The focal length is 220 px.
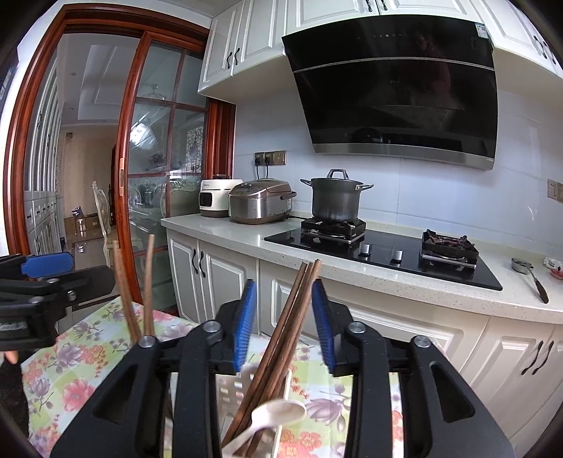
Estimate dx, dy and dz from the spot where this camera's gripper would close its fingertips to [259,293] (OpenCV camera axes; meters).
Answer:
(-0.088, 0.185, 0.643)

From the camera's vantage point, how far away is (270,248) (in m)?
0.694

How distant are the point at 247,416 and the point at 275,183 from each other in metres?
1.031

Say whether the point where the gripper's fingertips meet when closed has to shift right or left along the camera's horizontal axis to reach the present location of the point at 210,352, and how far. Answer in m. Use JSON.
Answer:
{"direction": "left", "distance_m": 0.026}

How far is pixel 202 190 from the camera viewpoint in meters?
1.210

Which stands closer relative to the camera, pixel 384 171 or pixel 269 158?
pixel 384 171

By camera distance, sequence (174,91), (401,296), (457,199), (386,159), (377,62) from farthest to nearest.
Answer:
1. (174,91)
2. (386,159)
3. (457,199)
4. (377,62)
5. (401,296)

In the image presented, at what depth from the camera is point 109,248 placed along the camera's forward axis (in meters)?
1.908

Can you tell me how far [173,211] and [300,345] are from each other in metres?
1.346

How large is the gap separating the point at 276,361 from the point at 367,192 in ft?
3.375

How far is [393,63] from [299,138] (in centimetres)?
72.5

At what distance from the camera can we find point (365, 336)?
70mm

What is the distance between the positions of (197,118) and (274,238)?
4.000 feet

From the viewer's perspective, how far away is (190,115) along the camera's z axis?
4.325ft

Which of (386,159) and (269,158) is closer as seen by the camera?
(386,159)

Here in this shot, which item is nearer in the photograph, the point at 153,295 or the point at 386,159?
the point at 386,159

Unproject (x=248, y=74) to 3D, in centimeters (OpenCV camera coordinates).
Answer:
(-18.7, -87.1, 95.4)

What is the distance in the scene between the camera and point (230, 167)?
5.109ft

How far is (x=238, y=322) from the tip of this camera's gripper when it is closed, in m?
0.051

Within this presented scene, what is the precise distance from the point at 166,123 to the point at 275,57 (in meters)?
0.864

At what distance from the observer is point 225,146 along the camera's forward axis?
4.978 feet

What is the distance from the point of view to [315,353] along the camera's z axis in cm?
36.1

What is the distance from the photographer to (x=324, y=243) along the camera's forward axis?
73.7cm

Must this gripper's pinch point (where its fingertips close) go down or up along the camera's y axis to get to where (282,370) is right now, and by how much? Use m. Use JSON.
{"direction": "down", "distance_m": 0.073}

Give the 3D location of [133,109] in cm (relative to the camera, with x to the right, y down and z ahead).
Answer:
(-91.4, -75.7, 93.1)

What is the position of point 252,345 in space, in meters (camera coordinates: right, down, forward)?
(-0.058, 0.216, 0.374)

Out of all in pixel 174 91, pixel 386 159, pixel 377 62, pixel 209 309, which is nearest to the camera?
pixel 377 62
